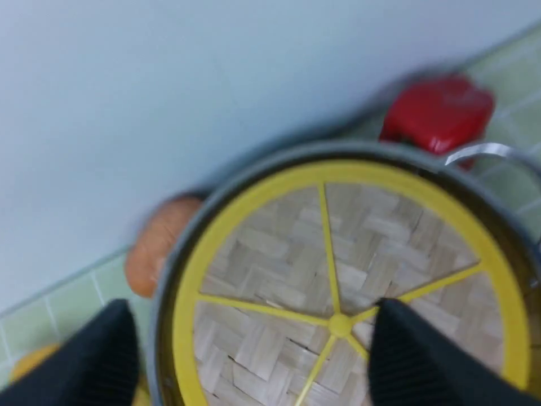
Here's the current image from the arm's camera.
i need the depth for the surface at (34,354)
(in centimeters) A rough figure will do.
41
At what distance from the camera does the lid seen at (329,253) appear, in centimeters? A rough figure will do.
31
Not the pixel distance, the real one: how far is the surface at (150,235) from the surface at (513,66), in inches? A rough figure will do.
13
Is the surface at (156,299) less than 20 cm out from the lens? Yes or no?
No
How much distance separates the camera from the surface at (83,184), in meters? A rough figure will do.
0.32
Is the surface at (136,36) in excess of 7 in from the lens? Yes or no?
Yes
